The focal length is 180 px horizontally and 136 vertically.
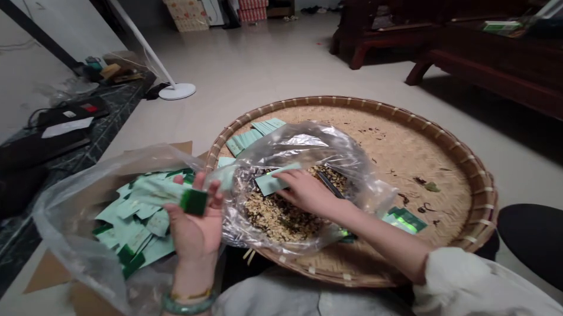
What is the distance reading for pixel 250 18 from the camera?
3.314m

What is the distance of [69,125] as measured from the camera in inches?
44.61

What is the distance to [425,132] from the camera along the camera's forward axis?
1.889 ft

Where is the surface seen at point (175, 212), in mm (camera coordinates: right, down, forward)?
(-139, 93, 249)

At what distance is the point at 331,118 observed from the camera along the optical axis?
69.7 centimetres

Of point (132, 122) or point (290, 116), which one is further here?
point (132, 122)

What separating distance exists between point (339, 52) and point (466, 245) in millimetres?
2375

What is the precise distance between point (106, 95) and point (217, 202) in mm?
2051

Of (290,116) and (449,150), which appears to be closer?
(449,150)

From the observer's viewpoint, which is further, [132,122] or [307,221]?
[132,122]

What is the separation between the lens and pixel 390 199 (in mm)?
367

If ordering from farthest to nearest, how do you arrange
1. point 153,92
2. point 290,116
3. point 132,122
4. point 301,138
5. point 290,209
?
point 153,92 → point 132,122 → point 290,116 → point 290,209 → point 301,138

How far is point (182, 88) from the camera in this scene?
5.187 ft

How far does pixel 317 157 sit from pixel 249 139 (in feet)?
0.801

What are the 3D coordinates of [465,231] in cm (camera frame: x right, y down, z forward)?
(34.0, 17.6, 40.2)

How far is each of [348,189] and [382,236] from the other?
0.150 meters

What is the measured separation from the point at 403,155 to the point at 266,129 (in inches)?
16.88

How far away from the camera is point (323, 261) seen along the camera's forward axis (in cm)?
40.2

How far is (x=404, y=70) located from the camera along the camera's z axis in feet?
5.450

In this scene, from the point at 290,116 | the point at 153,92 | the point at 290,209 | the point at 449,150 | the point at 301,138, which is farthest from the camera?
the point at 153,92

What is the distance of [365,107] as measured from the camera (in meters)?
0.669

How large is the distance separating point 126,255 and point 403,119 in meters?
0.909

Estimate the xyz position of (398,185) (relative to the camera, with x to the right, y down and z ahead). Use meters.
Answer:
(0.289, 0.085, 0.504)
